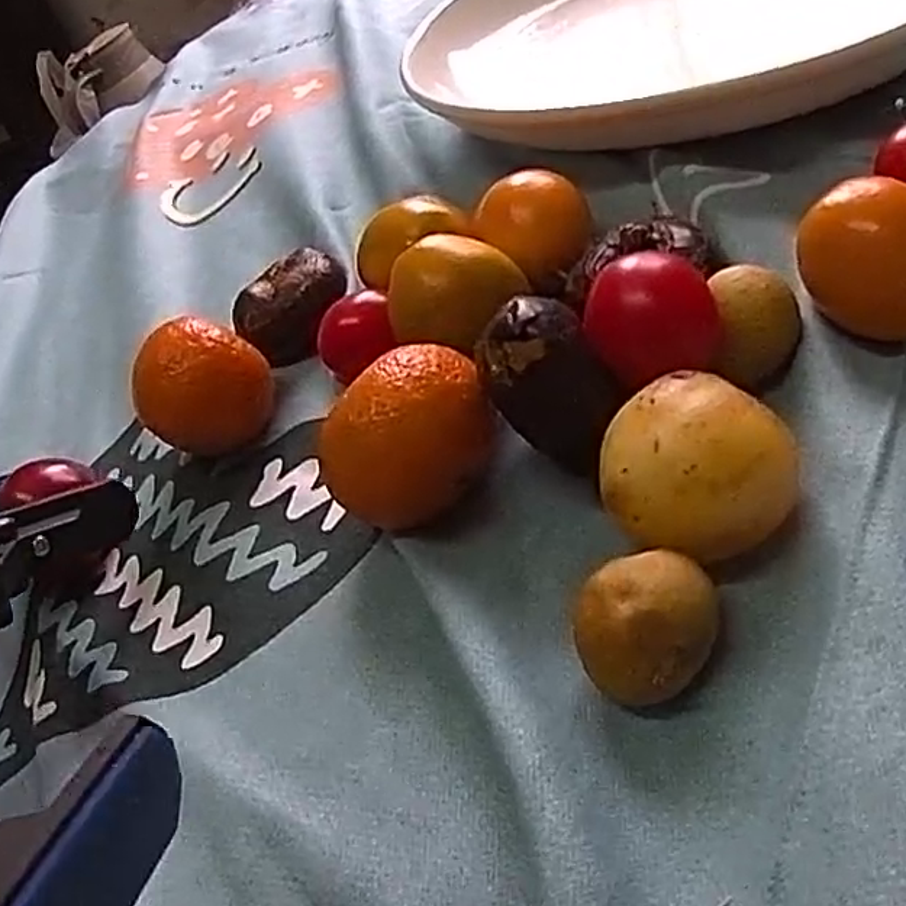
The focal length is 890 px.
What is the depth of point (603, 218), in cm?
27.4
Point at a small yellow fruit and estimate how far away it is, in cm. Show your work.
Position in the image: (647, 624)
Edge pixels: (625, 556), (673, 700)
Size in pixels = sqrt((673 - 625)^2 + (700 - 556)^2) = 152 px
True size: about 2.7 cm
Distance from the camera = focal length * true size / size in pixels = 890 * 2.7 / 152 = 15.8 cm
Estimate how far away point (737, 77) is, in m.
0.24
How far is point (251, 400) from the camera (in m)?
0.26
